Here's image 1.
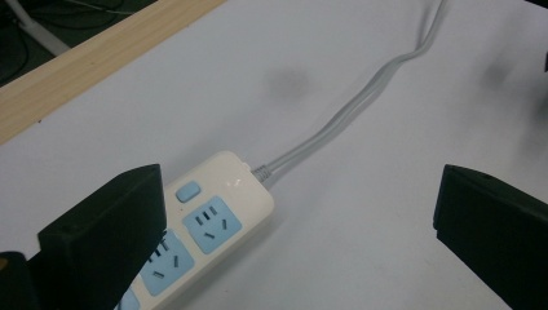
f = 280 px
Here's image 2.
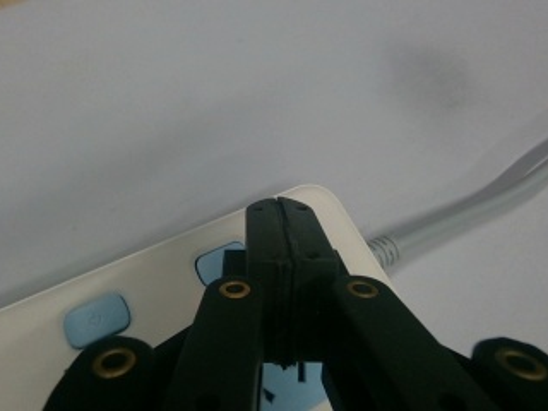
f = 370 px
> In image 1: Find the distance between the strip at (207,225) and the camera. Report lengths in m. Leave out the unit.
0.210
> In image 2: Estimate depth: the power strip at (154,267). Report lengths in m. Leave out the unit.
0.117
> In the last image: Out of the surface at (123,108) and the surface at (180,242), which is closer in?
surface at (180,242)
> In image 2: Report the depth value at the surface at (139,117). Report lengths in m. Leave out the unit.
0.171
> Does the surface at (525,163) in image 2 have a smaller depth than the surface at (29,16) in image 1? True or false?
True
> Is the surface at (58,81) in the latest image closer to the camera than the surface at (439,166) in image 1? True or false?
True
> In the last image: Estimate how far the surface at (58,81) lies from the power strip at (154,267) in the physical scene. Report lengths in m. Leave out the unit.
0.116
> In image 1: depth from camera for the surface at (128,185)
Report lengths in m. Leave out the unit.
0.073
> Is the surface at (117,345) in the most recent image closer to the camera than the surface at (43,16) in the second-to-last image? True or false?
True
